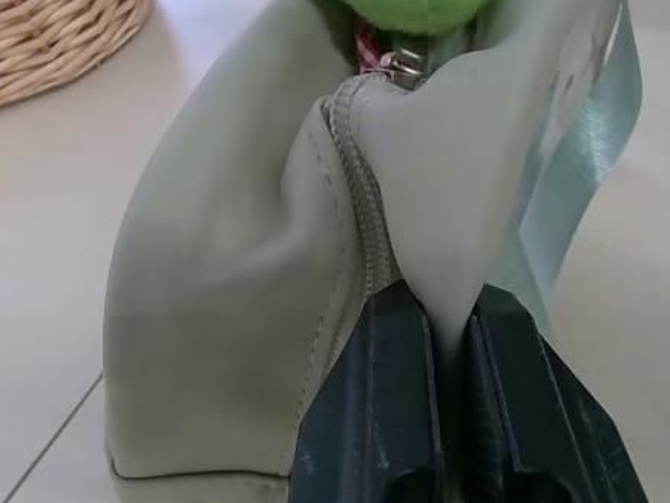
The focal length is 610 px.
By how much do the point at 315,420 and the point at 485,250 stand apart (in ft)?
0.109

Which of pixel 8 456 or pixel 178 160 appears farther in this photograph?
pixel 8 456

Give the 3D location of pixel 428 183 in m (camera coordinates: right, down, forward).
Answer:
(0.014, -0.010, 0.089)

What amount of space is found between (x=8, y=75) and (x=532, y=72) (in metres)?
0.333

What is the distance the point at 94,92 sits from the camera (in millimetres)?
359

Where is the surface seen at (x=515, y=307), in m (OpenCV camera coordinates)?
(0.023, 0.007, 0.075)

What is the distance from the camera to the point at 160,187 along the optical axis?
0.110 metres

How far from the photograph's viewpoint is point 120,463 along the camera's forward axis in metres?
0.118

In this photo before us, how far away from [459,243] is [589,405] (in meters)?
0.028

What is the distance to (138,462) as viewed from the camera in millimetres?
118

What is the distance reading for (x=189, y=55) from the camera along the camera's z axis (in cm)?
37.2

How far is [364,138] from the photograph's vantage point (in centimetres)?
10.1

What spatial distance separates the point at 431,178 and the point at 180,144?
0.164ft

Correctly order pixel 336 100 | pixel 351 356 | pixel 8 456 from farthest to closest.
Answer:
pixel 8 456
pixel 336 100
pixel 351 356

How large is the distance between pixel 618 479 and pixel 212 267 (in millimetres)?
72

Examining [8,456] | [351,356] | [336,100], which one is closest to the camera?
[351,356]

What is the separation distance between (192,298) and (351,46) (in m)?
0.066

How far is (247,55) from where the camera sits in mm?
124

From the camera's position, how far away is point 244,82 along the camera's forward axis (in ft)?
0.394

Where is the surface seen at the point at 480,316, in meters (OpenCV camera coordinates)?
(0.018, 0.008, 0.074)

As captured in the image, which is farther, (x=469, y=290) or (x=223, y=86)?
(x=223, y=86)

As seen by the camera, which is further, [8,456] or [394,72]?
[8,456]

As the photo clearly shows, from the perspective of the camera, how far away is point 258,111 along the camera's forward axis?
11.7cm
